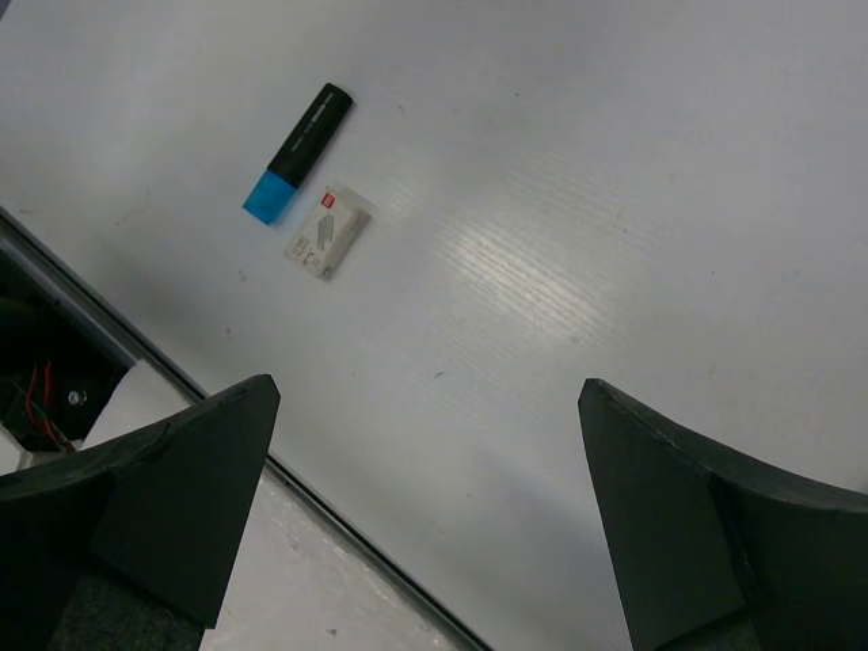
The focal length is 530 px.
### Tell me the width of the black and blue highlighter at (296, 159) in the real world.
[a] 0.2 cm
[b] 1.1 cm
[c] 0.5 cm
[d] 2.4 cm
d

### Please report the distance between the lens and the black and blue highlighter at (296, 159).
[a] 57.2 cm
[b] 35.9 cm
b

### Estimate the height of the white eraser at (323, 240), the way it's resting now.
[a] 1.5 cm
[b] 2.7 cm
a

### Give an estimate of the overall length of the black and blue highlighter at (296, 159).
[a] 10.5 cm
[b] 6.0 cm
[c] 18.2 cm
a

